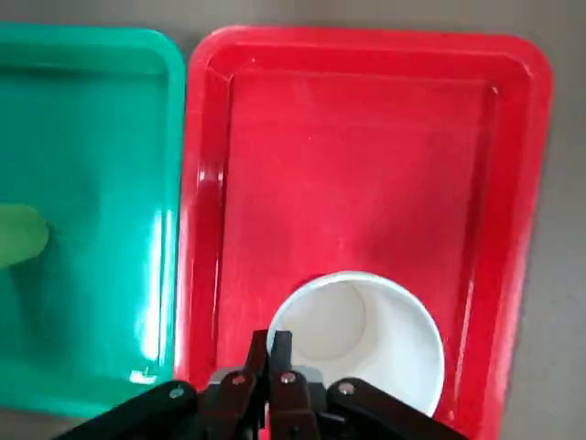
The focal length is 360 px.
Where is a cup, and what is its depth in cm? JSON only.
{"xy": [359, 325], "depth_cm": 19.3}
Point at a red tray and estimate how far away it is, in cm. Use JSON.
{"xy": [379, 151], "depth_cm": 28.6}
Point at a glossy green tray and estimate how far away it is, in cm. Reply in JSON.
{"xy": [92, 96], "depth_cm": 30.9}
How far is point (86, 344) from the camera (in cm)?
33.4
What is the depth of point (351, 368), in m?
0.187
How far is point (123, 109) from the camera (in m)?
0.307
